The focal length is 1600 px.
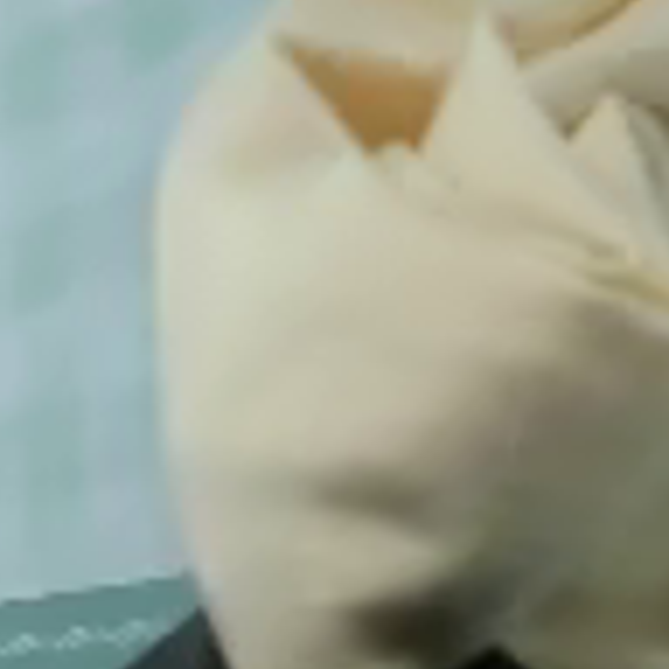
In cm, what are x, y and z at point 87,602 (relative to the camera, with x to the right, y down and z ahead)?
(-10.0, 10.8, 64.4)

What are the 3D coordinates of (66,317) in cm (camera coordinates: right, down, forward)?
(-11.0, -0.7, 65.4)

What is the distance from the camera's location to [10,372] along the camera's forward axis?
2.232 feet

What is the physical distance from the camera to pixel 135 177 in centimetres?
62.7

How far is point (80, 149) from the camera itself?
2.138 ft

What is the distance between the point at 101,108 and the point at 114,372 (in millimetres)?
108

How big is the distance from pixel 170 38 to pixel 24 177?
10.5 cm

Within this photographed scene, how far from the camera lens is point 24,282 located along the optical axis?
67.6 centimetres

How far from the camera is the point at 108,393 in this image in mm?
635

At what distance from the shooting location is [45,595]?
0.663 m

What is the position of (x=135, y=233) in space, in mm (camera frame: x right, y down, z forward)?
(-78, -40, 626)

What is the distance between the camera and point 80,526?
25.40 inches

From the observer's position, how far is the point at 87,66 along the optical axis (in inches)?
25.61

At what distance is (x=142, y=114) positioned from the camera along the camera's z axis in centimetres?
62.5

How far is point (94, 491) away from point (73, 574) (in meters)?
0.037
